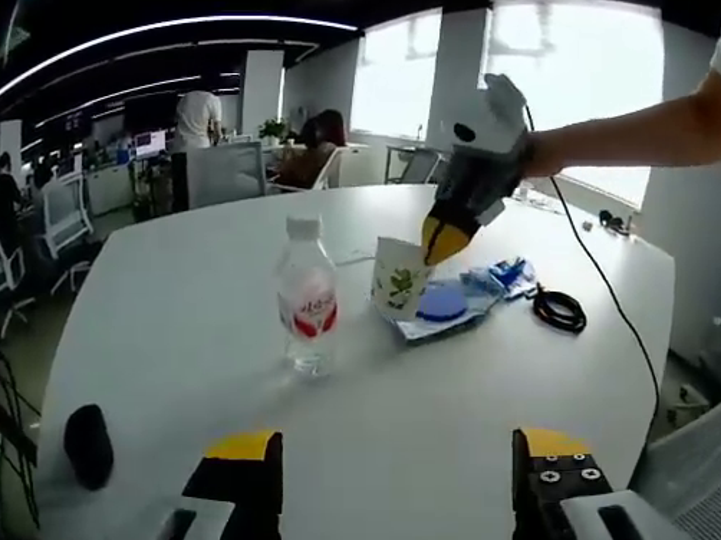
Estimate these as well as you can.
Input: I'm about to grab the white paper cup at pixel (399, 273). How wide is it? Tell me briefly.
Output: Roughly 2.3 inches.
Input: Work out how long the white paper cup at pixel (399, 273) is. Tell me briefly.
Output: My estimate is 3.4 inches.
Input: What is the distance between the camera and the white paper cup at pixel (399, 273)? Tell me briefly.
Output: About 12.2 inches from the camera.
